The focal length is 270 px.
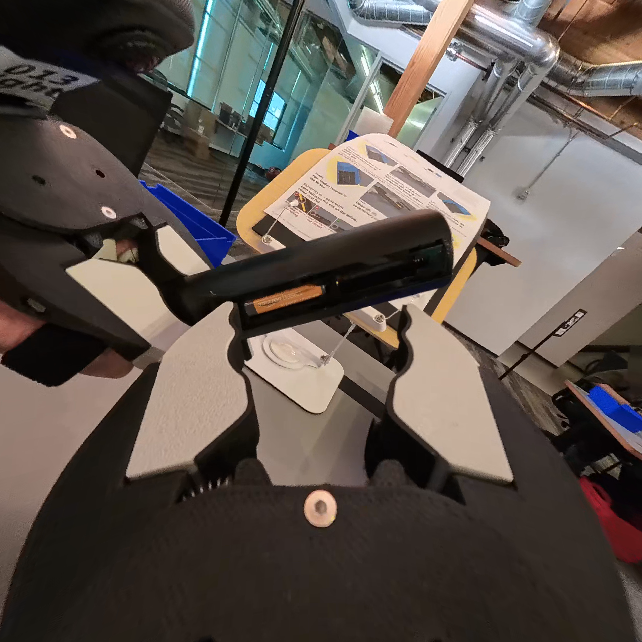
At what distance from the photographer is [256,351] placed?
45.4cm

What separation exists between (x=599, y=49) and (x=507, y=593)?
14.922 ft

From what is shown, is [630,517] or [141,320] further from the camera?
[630,517]

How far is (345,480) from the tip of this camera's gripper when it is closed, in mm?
299

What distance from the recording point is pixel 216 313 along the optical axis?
0.112m

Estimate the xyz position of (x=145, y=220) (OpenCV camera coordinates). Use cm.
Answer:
(-9.4, -5.4, 14.5)

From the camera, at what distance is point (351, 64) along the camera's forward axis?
3.565m

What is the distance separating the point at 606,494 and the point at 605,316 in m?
4.475

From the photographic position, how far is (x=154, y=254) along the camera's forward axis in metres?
0.141

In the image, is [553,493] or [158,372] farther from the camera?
[158,372]

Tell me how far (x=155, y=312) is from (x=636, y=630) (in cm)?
272.5

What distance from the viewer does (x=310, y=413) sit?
1.345 ft

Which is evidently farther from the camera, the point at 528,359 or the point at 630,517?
the point at 528,359

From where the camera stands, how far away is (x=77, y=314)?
3.78 inches

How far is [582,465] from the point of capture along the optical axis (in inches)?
78.71

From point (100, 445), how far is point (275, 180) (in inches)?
17.98

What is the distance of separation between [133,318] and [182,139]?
6.258 meters

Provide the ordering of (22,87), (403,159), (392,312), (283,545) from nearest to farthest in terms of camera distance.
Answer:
(283,545) → (22,87) → (392,312) → (403,159)

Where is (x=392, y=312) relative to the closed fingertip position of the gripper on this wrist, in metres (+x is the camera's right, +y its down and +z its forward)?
(0.099, -0.003, 0.233)

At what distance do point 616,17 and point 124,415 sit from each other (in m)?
4.665

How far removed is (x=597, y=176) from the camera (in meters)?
3.382

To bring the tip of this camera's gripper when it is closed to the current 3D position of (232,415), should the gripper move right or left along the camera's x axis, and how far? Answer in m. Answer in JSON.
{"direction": "left", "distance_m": 0.023}

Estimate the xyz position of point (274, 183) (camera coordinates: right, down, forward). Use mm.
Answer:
(-76, -222, 436)

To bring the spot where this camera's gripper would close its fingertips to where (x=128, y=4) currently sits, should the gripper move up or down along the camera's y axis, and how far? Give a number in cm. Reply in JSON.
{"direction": "up", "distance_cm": 7.5}

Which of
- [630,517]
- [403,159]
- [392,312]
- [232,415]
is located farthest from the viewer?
[630,517]

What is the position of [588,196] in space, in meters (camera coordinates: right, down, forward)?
(3.443, -1.604, 3.469)

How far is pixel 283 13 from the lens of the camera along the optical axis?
3.786 meters
